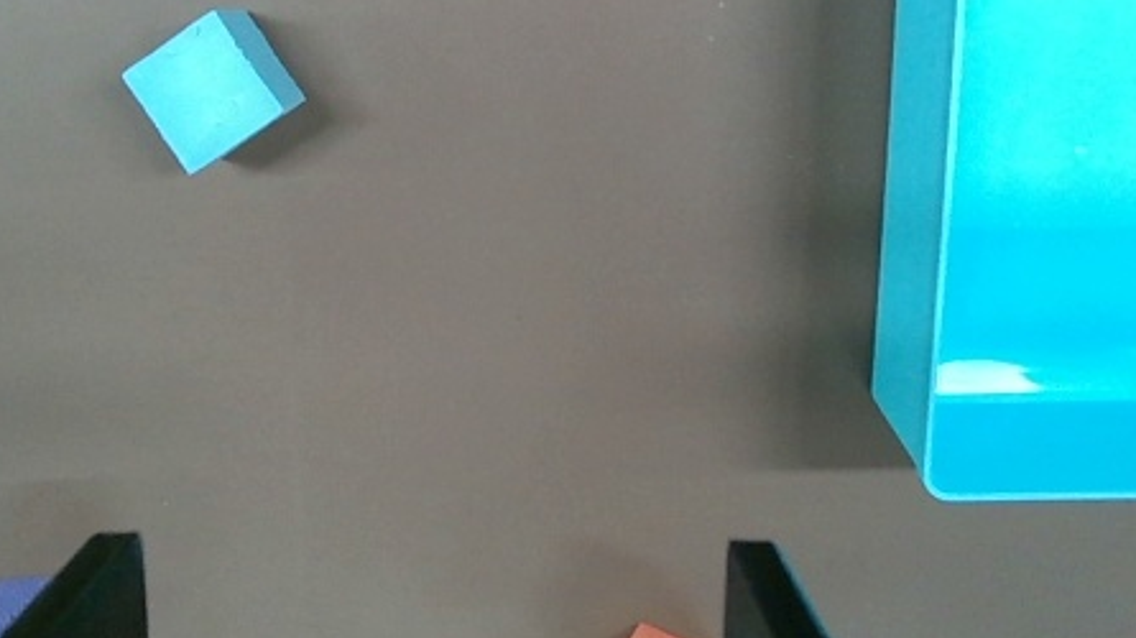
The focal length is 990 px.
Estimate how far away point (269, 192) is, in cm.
56.6
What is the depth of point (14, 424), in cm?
59.2
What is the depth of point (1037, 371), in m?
0.584
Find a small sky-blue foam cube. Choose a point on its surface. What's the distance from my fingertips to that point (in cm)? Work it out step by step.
Where the fingertips would meet: at (444, 562), depth ≈ 16.4 cm
Small sky-blue foam cube: at (210, 85), depth ≈ 49.5 cm
Forward = object depth - fingertip depth = 49.5 - 16.4 = 33.1 cm
Right of the fingertips ≈ -13.9 cm
Down from the fingertips ≈ -11.9 cm
Total distance = √(forward² + right² + down²) = √(33.1² + (-13.9)² + (-11.9)²) = 37.8 cm
